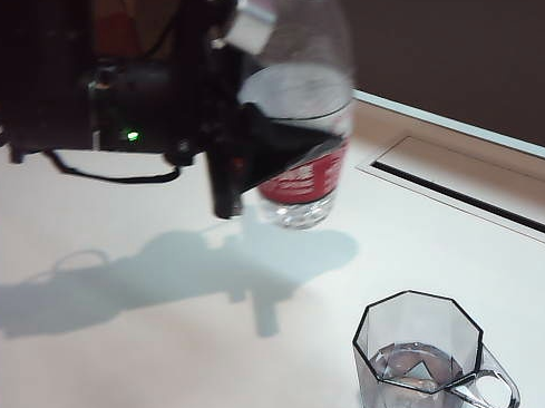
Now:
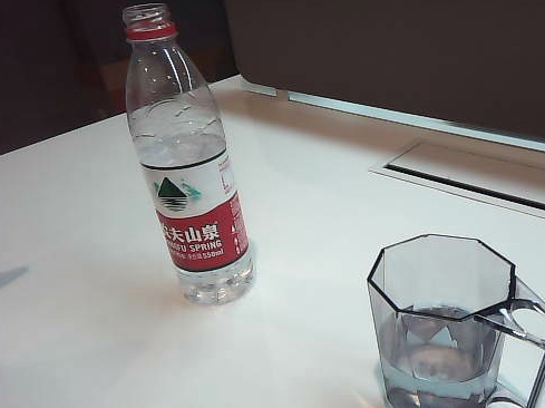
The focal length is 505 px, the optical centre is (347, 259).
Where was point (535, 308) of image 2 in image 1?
[497, 376]
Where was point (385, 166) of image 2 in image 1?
[372, 164]
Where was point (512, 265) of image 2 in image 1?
[480, 331]
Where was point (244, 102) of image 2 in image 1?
hidden
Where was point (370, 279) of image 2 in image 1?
[355, 342]
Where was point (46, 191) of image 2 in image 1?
[37, 182]
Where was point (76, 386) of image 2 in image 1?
[89, 406]
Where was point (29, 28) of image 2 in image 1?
out of view
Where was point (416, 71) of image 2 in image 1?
[405, 63]
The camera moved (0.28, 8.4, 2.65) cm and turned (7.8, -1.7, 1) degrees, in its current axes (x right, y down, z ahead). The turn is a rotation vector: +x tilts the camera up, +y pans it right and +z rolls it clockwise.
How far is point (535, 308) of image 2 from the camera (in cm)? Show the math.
In image 1: (497, 376)
Lens distortion: small
Corrected for the turn = (497, 376) rotated by (-7.8, 1.7, -1) degrees = (523, 450)
Parallax in y = 450 - 308 = 142 px
Pixels from centre = 450 - 259 = 191 px
Depth = (focal length × move down - pixels from centre × move ahead) / parallax = (505 × 8.4 - 191 × 2.65) / 142 = (4242 - 506.15) / 142 = 3735.85 / 142 = 26.3 cm
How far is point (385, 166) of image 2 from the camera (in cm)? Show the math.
In image 1: (372, 164)
Lens distortion: small
Corrected for the turn = (372, 164) rotated by (-7.8, 1.7, -1) degrees = (386, 233)
Parallax in y = 233 - 166 = 67 px
Pixels from centre = 233 - 259 = -26 px
Depth = (focal length × move down - pixels from centre × move ahead) / parallax = (505 × 8.4 - (-26) × 2.65) / 67 = (4242 - (-68.9)) / 67 = 4310.9 / 67 = 64.3 cm
